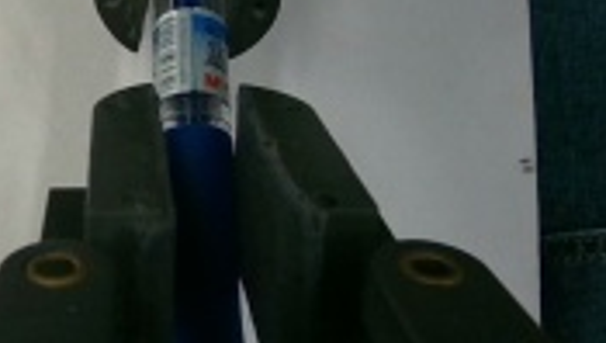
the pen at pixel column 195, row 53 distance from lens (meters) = 0.095
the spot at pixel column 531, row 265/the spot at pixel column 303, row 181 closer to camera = spot at pixel column 303, row 181
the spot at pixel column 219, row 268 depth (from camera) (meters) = 0.086
